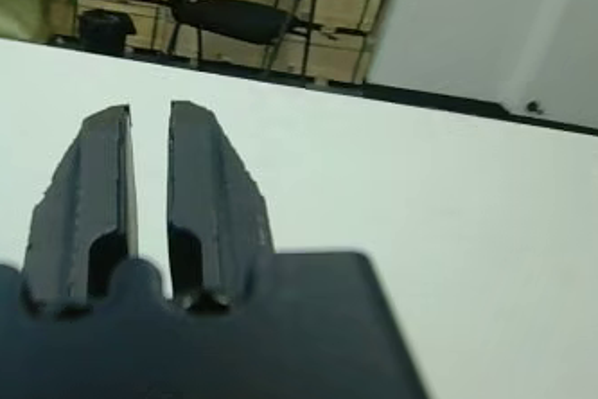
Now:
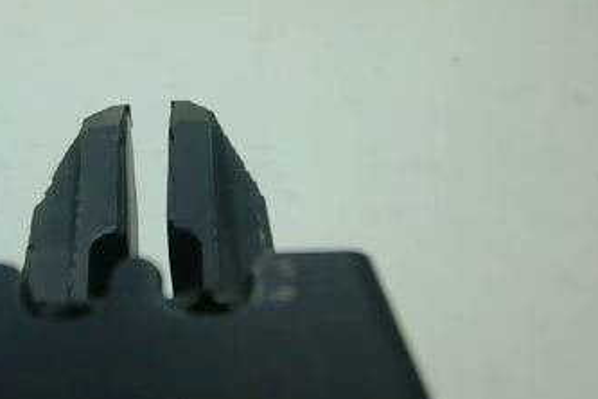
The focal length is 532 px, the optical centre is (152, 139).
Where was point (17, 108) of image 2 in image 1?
[13, 221]
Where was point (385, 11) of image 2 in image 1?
[376, 142]
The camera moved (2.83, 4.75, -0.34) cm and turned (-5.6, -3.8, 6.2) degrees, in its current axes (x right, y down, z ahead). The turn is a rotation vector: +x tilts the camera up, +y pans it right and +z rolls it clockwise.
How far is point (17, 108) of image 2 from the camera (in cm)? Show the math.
Match in image 1: (13, 221)
Lens distortion: small
With the camera's turn undone = (13, 221) rotated by (5.6, 3.8, -6.2) degrees = (58, 180)
Parallax in y = 180 - 108 = 72 px
Pixels from centre = 180 - 139 = 41 px
Depth = (focal length × move down - pixels from centre × move ahead) / parallax = (532 × 4.75 - 41 × (-0.34)) / 72 = (2527 - (-13.94)) / 72 = 2540.94 / 72 = 35.3 cm
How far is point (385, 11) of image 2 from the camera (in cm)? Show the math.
Match in image 1: (376, 142)
Lens distortion: small
With the camera's turn undone = (376, 142) rotated by (5.6, 3.8, -6.2) degrees = (417, 62)
Parallax in y = 62 - 11 = 51 px
Pixels from centre = 62 - 139 = -77 px
Depth = (focal length × move down - pixels from centre × move ahead) / parallax = (532 × 4.75 - (-77) × (-0.34)) / 51 = (2527 - 26.18) / 51 = 2500.82 / 51 = 49.0 cm
